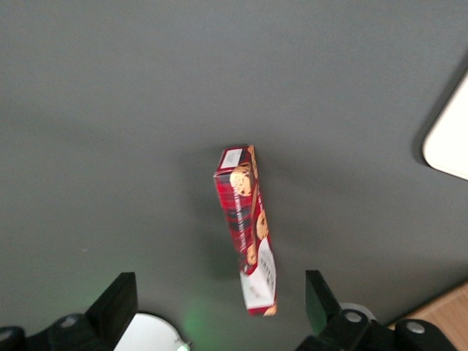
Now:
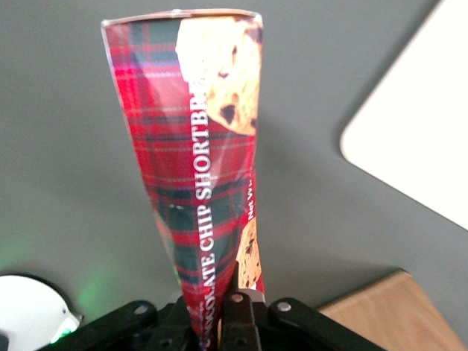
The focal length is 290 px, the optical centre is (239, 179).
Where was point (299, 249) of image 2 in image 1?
[389, 255]
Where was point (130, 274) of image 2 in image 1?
[230, 300]
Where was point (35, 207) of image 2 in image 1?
[146, 252]
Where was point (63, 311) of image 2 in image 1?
[177, 339]
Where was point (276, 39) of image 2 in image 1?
[350, 74]
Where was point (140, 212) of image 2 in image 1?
hidden
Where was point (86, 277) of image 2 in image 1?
[191, 308]
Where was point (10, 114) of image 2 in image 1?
[124, 177]
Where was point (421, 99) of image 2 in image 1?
out of view
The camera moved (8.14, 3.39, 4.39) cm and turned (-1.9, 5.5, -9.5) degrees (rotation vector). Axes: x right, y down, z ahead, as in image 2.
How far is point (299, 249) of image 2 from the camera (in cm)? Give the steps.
Match in image 1: (389, 255)
Lens distortion: small
Without the rotation = (389, 255) rotated by (1.9, -5.5, 9.5) degrees = (341, 262)
Disparity in x = 341 - 299 = 42 px
Pixels from centre = 341 - 239 = 102 px
Depth = (focal length × move right - pixels from centre × move ahead) / disparity = (290 × 8.14 - 102 × 4.39) / 42 = (2360.6 - 447.78) / 42 = 1912.82 / 42 = 45.5 cm
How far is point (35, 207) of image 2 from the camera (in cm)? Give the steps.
Match in image 1: (146, 252)
Lens distortion: small
Without the rotation = (146, 252) rotated by (1.9, -5.5, 9.5) degrees = (105, 225)
Disparity in x = 105 - 35 = 70 px
Pixels from centre = 105 - 239 = -134 px
Depth = (focal length × move right - pixels from centre × move ahead) / disparity = (290 × 8.14 - (-134) × 4.39) / 70 = (2360.6 - (-588.26)) / 70 = 2948.86 / 70 = 42.1 cm
